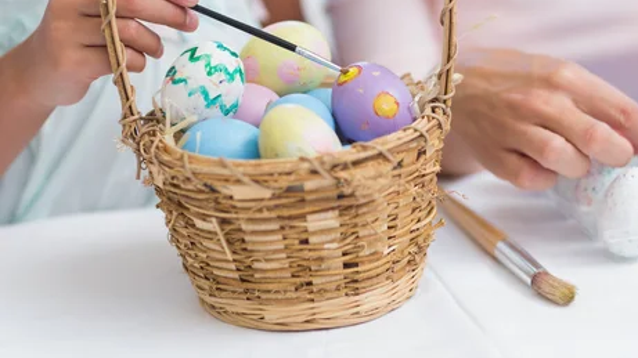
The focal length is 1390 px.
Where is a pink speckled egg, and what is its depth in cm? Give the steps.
Location: (287, 61)
Opposite edges: (245, 65), (331, 53)
Span in the image = √((331 − 245)² + (65 − 53)²) = 87 px
True span ≈ 5.4 cm
Depth = focal length × true span / span in the image = 1390 × 5.4 / 87 = 86.3 cm
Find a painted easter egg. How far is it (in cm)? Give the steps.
Location: (629, 214)
Opposite edges: (624, 256), (635, 167)
Span in the image = √((635 − 624)² + (256 − 167)²) = 90 px
True span ≈ 5.5 cm
Depth = focal length × true span / span in the image = 1390 × 5.5 / 90 = 84.9 cm
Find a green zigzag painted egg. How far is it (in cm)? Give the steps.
Location: (204, 83)
Opposite edges: (165, 111), (238, 57)
Span in the image = √((238 − 165)² + (111 − 57)²) = 91 px
True span ≈ 5.3 cm
Depth = focal length × true span / span in the image = 1390 × 5.3 / 91 = 81.0 cm
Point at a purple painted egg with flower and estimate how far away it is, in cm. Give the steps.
Location: (370, 102)
Opposite edges: (332, 90), (414, 118)
Span in the image = √((414 − 332)² + (118 − 90)²) = 87 px
True span ≈ 5.0 cm
Depth = focal length × true span / span in the image = 1390 × 5.0 / 87 = 79.9 cm
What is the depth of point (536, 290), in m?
0.820
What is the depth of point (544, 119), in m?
0.916
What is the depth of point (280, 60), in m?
0.867
